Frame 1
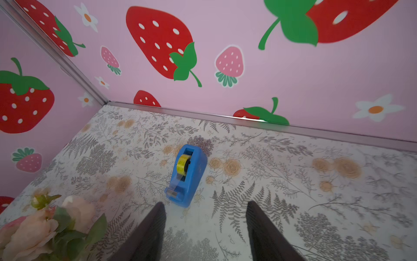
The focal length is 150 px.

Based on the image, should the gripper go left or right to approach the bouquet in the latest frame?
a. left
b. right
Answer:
a. left
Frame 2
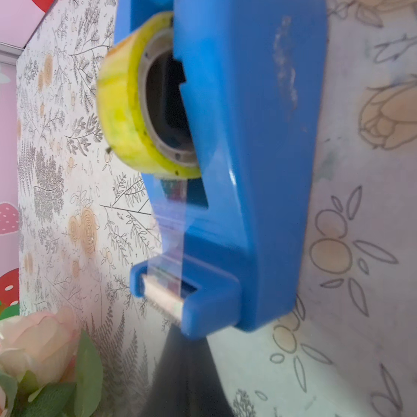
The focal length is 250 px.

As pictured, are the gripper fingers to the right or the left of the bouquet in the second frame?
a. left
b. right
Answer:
b. right
